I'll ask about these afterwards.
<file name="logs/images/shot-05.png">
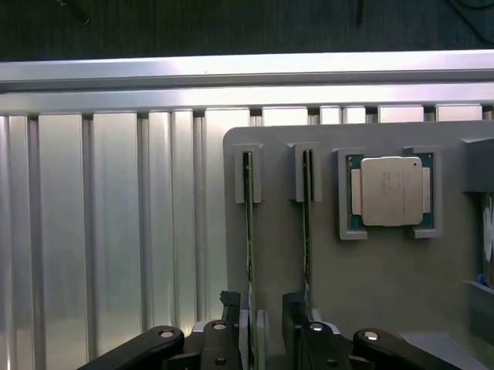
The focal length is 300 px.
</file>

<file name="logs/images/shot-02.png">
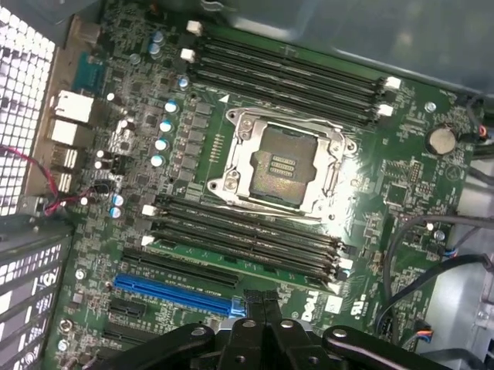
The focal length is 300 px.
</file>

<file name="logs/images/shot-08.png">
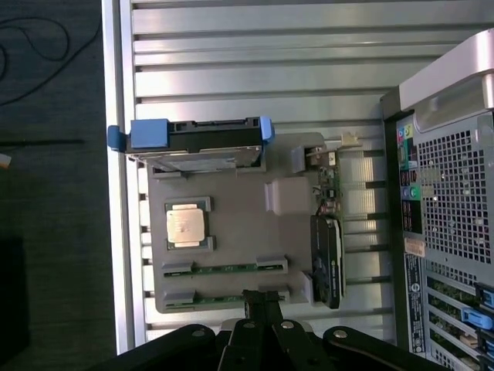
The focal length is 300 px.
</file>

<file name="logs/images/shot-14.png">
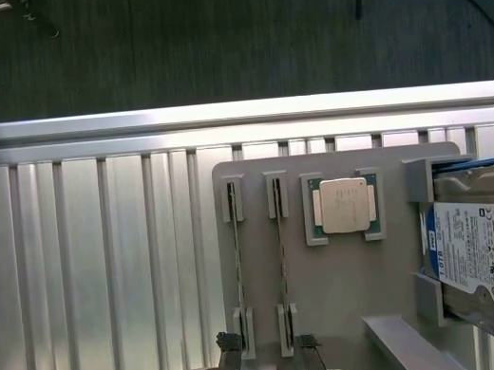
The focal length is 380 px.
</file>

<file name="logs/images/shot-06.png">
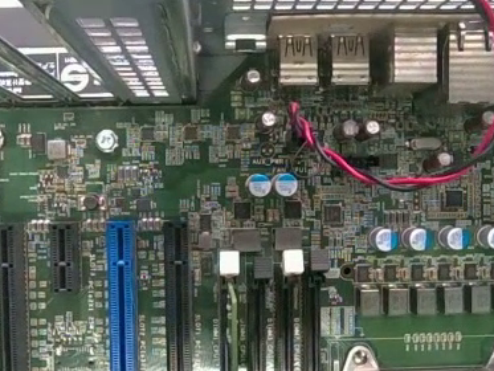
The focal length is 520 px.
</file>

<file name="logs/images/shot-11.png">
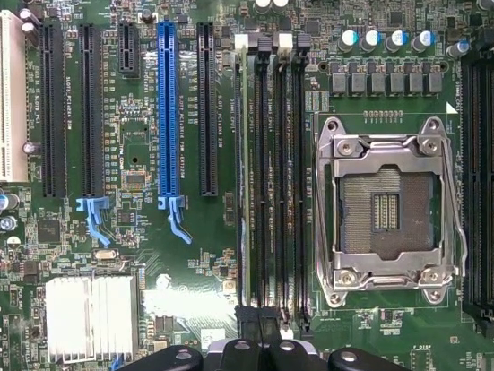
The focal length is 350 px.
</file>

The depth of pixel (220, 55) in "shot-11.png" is 192 mm.
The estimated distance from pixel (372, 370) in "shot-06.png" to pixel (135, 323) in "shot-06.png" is 91 mm.
